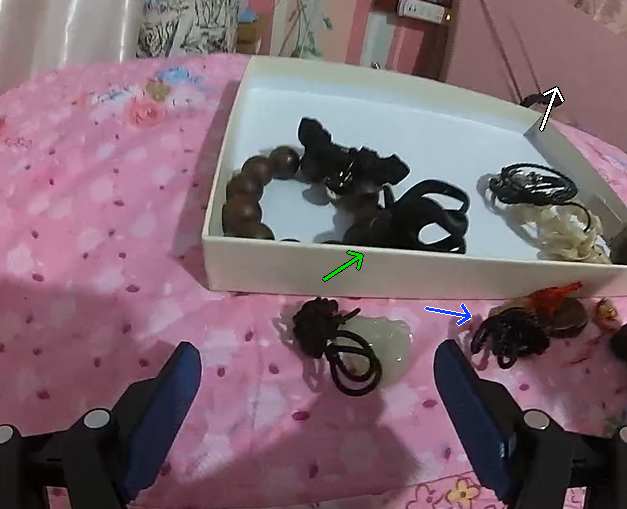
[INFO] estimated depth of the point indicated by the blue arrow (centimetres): 16.5
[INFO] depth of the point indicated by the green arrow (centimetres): 14.4
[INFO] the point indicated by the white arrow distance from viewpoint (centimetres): 95.2
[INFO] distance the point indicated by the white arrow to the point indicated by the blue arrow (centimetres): 125.3
